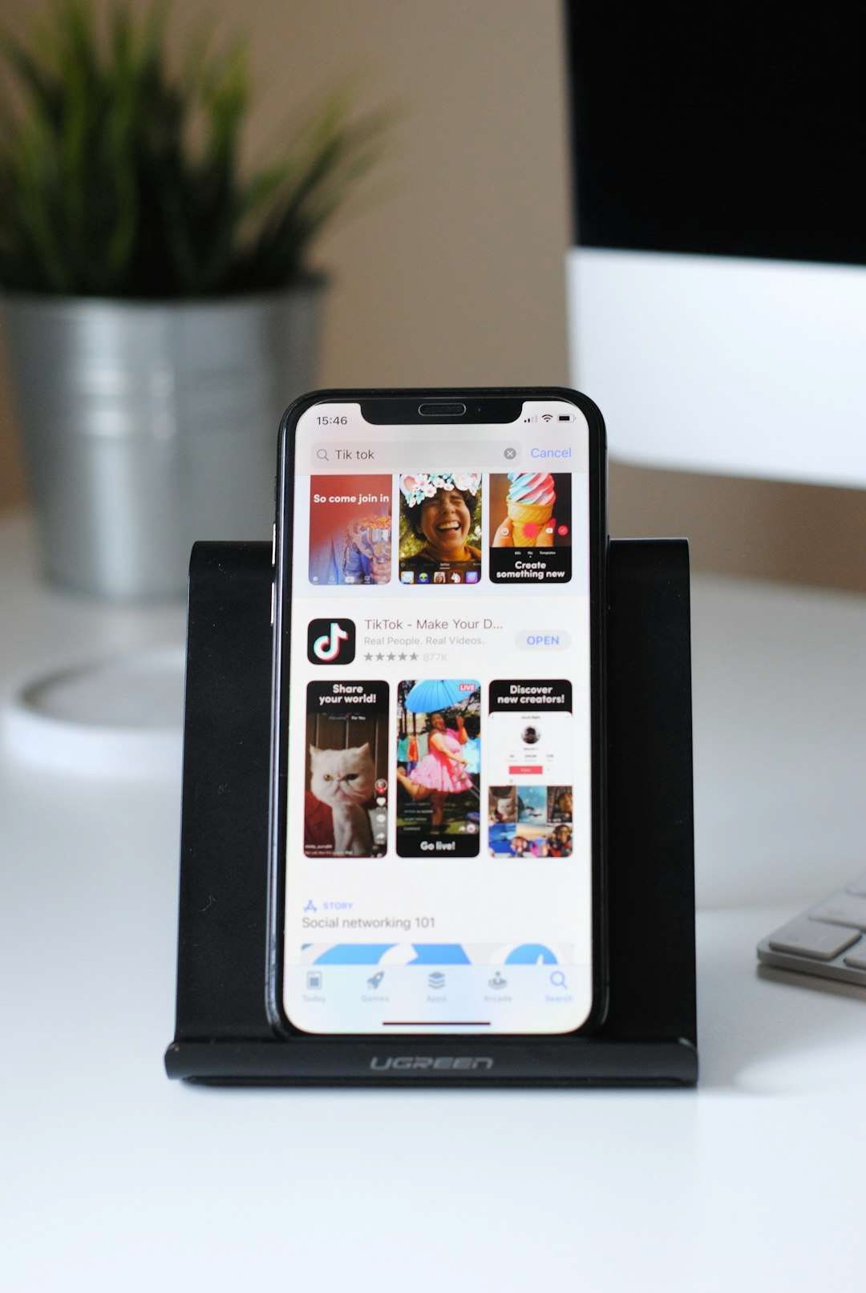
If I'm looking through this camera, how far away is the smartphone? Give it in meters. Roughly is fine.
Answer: about 0.51 metres
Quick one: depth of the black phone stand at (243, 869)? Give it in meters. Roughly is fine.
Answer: about 0.51 metres
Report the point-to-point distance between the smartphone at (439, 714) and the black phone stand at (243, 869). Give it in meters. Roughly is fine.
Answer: about 0.05 metres
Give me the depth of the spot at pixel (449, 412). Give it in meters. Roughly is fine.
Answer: about 0.51 metres
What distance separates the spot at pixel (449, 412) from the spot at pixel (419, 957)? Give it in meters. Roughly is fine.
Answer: about 0.12 metres
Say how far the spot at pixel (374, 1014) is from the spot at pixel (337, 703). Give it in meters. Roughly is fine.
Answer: about 0.07 metres
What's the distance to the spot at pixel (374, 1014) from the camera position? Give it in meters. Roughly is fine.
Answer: about 0.50 metres
